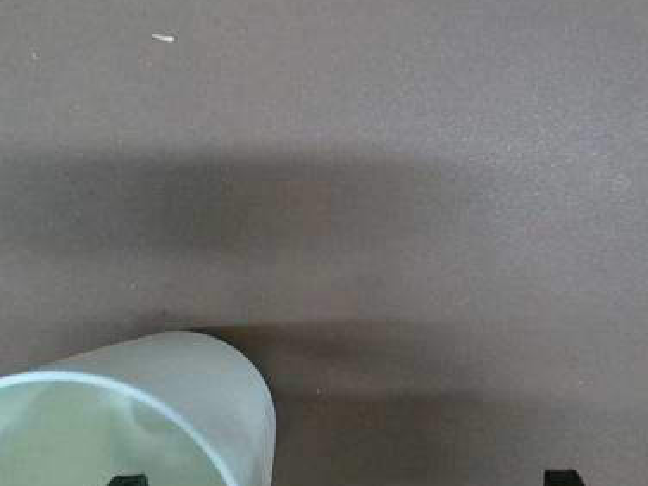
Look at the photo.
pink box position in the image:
not in this picture
